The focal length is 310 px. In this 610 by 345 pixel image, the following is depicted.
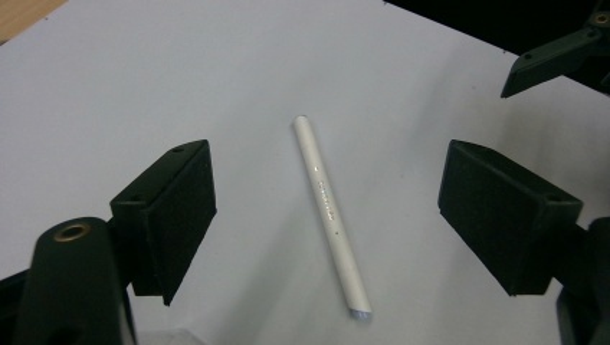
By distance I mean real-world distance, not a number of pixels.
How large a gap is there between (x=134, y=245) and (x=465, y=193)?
0.091 meters

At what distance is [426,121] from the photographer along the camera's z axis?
263mm

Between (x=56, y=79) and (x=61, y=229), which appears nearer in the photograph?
(x=61, y=229)

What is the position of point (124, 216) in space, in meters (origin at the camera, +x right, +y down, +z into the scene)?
(-0.040, 0.010, 0.069)

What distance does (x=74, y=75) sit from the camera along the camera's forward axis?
262 mm

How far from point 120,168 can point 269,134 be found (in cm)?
11.3

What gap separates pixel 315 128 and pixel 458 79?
0.143 metres

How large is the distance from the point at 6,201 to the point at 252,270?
6.92 inches

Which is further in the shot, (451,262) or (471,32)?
(471,32)

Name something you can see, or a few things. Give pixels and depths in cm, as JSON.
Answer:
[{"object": "white pen", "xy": [331, 212], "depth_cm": 21.7}]

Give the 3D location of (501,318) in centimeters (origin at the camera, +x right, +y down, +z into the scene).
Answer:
(12.7, 9.4, 20.0)

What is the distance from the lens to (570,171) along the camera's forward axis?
9.76 inches

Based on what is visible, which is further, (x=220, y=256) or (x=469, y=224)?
(x=220, y=256)

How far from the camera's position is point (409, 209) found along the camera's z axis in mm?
229

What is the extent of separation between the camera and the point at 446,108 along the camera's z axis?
0.269 metres

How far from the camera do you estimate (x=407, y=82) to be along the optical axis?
0.280m

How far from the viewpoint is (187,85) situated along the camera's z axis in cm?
26.6

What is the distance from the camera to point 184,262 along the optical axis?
0.084 m
